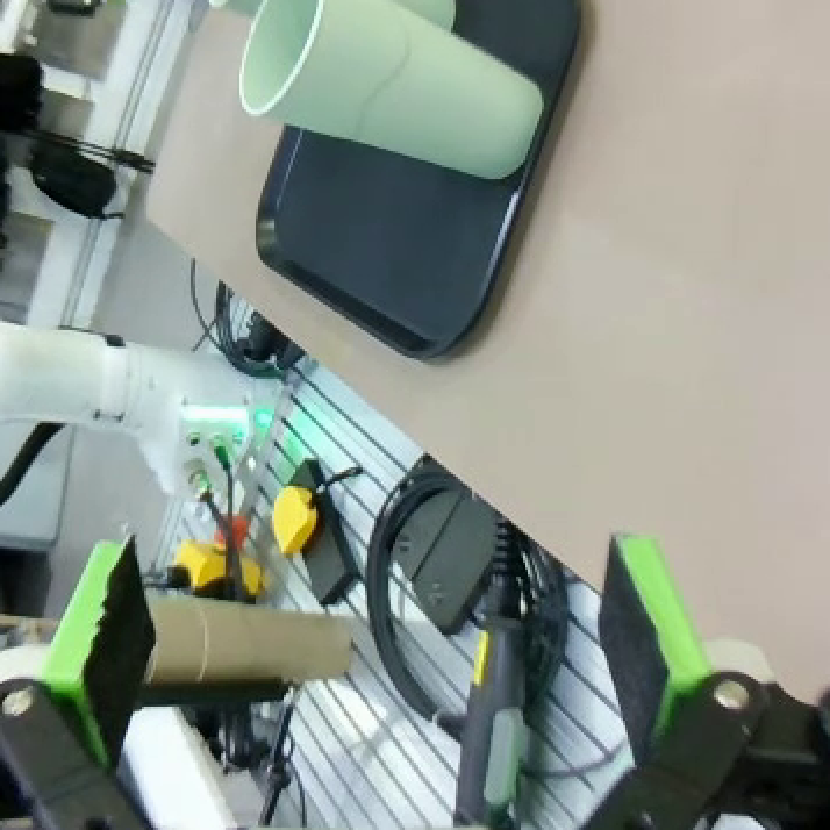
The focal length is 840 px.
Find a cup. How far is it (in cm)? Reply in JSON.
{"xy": [340, 63], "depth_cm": 39.1}
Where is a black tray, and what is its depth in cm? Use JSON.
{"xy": [391, 238], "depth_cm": 58.1}
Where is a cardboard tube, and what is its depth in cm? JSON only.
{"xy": [212, 640], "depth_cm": 69.0}
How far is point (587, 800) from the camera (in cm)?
50.4
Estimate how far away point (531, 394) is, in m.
0.439
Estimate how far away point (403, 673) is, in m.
0.695
